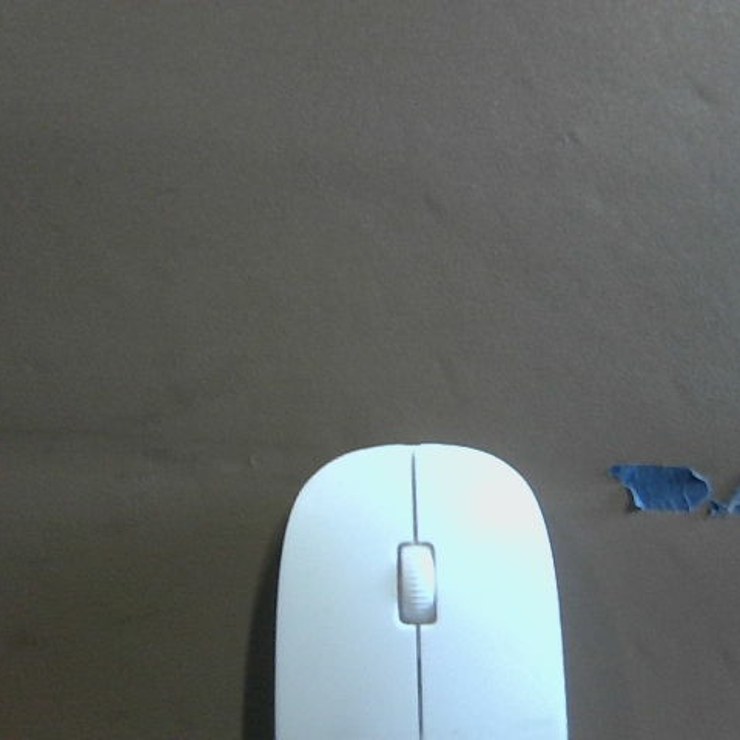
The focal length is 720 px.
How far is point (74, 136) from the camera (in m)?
0.170
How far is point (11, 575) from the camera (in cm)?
16.6
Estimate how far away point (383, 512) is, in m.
0.147
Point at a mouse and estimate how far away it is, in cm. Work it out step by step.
Pixel: (420, 623)
Endpoints: (278, 591), (557, 591)
Size in pixels = 557 - 278 = 279 px
Physical size: about 5.6 cm
Depth = focal length * physical size / size in pixels = 720 * 5.6 / 279 = 14.5 cm
